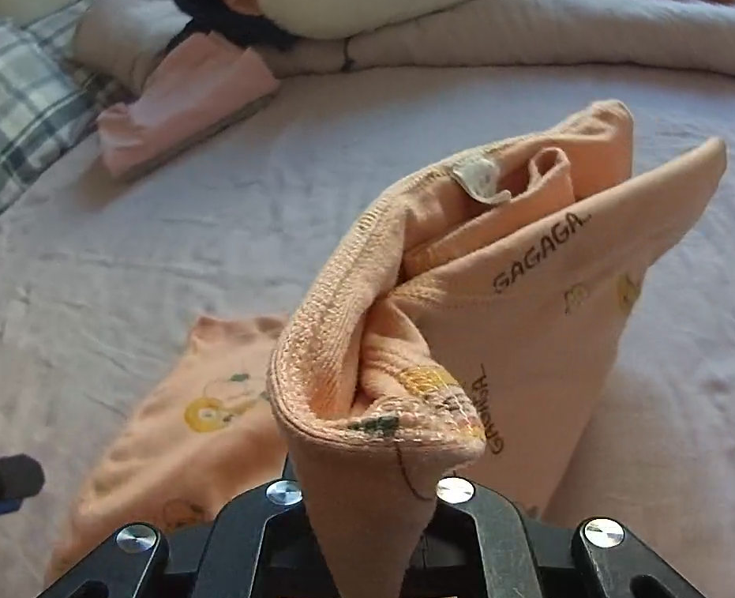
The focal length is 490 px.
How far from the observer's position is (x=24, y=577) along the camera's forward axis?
209 millimetres

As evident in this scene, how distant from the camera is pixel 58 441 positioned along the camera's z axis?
284mm

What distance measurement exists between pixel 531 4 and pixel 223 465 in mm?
618

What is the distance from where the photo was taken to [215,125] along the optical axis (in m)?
0.587

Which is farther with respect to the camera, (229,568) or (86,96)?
(86,96)

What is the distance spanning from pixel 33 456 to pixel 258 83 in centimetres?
51.6

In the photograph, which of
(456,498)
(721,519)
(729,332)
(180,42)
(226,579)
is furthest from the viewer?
(180,42)

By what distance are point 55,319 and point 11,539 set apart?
8.69 inches

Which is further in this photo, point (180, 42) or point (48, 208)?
point (180, 42)

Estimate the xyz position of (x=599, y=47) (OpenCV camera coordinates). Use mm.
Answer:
(285, -303, 490)

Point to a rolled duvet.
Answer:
(640, 39)

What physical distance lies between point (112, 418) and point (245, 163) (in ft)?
1.051

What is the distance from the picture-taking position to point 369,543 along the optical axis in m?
0.066

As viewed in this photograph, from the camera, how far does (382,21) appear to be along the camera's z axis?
0.594m

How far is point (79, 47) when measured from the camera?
2.566 feet

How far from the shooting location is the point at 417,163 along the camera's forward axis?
430 millimetres

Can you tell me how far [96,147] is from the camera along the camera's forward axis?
2.333ft

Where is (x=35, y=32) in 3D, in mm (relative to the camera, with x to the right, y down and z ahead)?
(-733, -575, 770)
